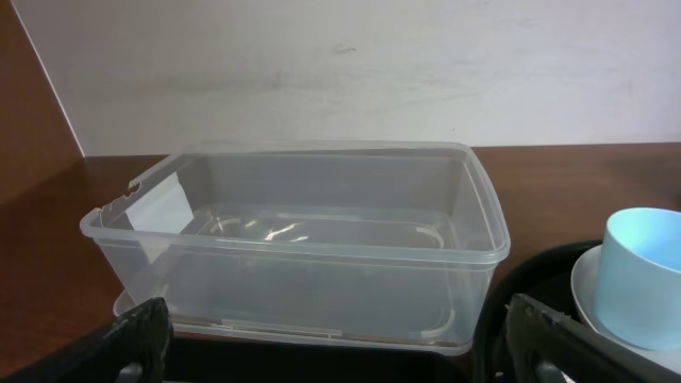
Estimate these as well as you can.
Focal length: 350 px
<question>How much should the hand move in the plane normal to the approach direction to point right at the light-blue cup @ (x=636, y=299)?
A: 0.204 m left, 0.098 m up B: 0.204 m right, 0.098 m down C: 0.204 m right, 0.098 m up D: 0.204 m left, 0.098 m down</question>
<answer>B</answer>
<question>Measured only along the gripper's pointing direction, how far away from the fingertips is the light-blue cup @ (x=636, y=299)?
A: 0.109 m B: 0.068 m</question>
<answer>A</answer>
